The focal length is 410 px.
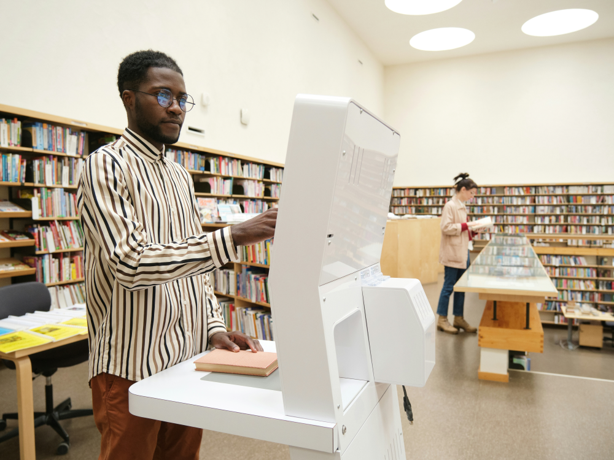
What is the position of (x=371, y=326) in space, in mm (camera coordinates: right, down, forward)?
(150, 226, 955)

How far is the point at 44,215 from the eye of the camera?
10.8 feet

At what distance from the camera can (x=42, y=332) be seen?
2102 millimetres

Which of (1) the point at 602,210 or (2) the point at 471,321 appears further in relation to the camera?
(1) the point at 602,210

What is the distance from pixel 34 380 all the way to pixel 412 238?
19.9ft

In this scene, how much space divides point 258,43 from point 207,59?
1237 millimetres

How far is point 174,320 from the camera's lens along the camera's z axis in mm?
1056

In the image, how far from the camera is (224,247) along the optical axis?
858mm

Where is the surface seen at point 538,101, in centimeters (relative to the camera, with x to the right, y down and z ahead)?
(571, -317, 1005)

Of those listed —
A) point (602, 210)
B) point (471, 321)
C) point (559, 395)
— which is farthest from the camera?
point (602, 210)

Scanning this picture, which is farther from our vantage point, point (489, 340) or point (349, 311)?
point (489, 340)

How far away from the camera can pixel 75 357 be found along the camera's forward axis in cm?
246

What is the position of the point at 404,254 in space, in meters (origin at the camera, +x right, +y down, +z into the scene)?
(1.77, 0.45, 7.39)

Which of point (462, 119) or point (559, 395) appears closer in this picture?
point (559, 395)

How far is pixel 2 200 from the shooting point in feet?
10.6

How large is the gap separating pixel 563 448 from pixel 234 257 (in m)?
2.58

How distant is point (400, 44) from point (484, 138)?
323 centimetres

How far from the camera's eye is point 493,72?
1057cm

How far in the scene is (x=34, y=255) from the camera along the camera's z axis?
10.9 feet

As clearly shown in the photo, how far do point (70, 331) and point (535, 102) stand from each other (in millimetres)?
11146

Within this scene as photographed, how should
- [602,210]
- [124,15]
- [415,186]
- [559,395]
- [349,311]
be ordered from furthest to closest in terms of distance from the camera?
[415,186] → [602,210] → [124,15] → [559,395] → [349,311]

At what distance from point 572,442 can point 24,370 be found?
3033 mm

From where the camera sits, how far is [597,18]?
8484 millimetres
